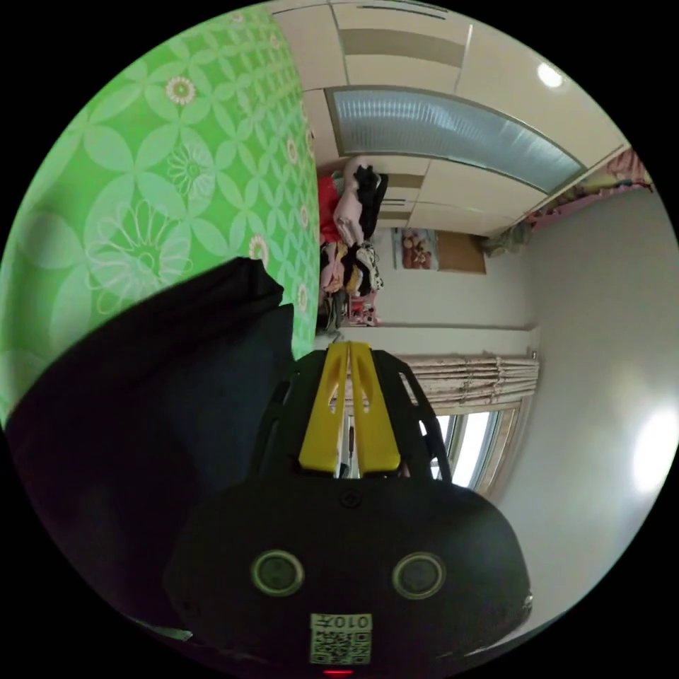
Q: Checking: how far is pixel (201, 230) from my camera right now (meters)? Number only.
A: 0.14
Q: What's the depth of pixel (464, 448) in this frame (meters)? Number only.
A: 2.20
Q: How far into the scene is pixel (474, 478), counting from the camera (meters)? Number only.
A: 2.21
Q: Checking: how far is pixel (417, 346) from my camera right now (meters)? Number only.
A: 1.78
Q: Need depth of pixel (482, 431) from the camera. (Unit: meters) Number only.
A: 2.14
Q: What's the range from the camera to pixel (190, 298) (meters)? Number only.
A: 0.14
